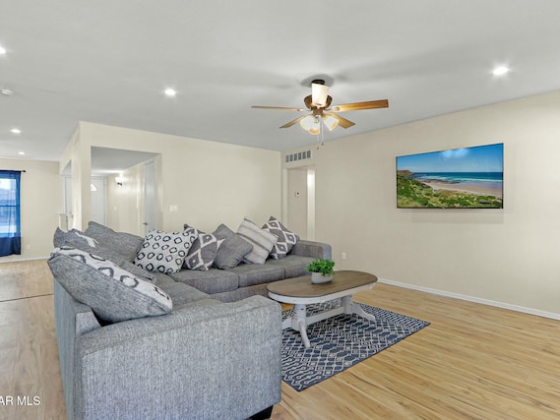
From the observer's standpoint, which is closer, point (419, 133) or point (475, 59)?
point (475, 59)

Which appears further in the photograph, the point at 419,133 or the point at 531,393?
the point at 419,133

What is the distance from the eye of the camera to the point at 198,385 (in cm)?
140

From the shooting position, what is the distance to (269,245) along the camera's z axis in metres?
4.03

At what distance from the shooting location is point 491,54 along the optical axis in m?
2.44

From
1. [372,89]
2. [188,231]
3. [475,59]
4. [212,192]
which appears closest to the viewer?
[475,59]

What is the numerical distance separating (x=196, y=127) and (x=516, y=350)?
452cm

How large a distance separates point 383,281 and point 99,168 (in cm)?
690

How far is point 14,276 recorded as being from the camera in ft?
18.5

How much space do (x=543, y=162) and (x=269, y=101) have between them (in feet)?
10.0

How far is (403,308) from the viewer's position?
353 cm

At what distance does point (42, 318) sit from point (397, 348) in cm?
365

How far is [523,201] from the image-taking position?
338 centimetres

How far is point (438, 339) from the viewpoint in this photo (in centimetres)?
268

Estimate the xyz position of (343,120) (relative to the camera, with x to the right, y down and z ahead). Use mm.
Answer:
(643, -898, 3075)

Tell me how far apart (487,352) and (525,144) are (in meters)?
2.34

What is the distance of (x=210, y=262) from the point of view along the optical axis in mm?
3500

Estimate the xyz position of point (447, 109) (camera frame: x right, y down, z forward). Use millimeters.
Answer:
(2089, -1253, 3798)

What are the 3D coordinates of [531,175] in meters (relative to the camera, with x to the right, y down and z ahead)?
(2.77, -0.38, 3.32)

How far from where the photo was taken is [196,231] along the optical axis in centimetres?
374

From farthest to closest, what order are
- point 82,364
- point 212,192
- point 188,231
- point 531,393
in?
point 212,192
point 188,231
point 531,393
point 82,364

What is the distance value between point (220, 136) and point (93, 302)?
13.5ft

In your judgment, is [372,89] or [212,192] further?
[212,192]
